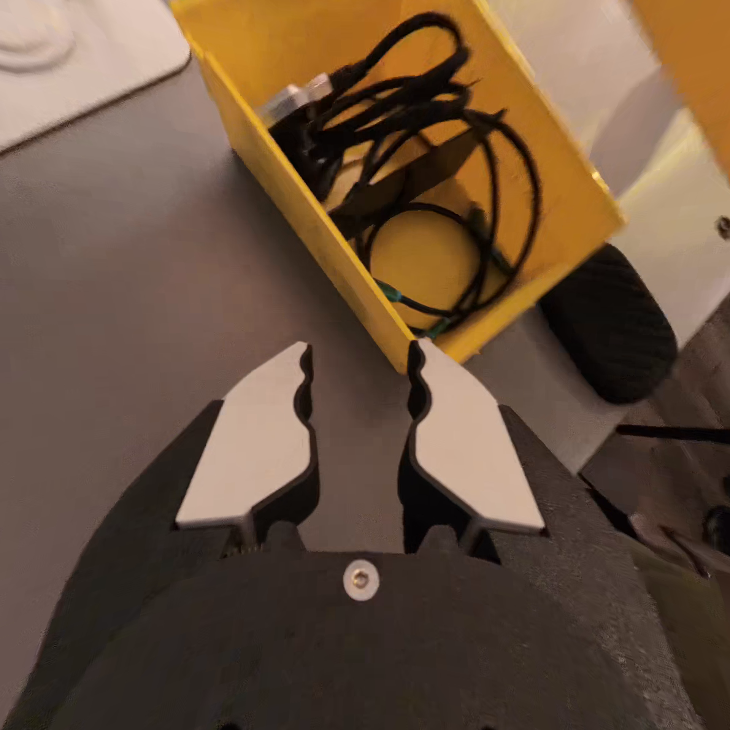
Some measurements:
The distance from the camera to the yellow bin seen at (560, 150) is two hundred forty-nine millimetres.
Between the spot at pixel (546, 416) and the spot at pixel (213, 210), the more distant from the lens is the spot at pixel (546, 416).
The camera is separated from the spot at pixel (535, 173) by two hundred fifty-seven millimetres.
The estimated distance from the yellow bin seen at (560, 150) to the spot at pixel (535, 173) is twenty-three millimetres.
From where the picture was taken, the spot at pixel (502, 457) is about seventy-five millimetres away.
